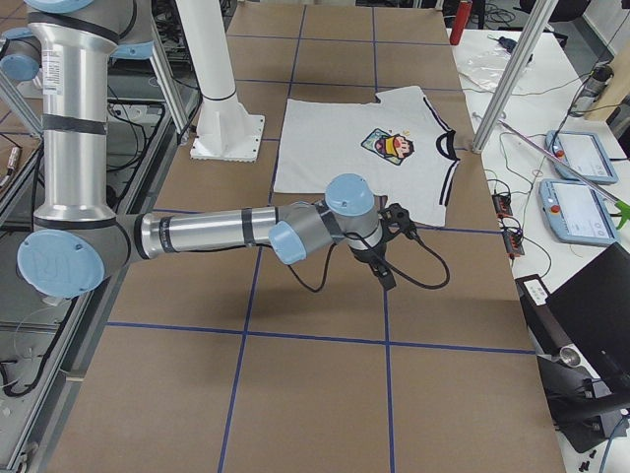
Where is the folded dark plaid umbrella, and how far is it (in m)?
(503, 41), 2.077 m
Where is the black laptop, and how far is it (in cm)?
(584, 322), 90.3 cm
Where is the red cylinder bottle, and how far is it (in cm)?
(463, 15), 197.0 cm
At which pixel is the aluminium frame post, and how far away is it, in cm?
(538, 17), 101.6 cm
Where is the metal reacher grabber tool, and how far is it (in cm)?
(563, 164), 148.5 cm
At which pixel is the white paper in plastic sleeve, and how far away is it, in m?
(486, 64), 1.975 m
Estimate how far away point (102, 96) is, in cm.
57.4
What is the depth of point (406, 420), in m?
0.90
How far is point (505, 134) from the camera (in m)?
1.66
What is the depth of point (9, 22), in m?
2.08
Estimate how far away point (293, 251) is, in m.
0.62
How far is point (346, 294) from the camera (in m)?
1.09
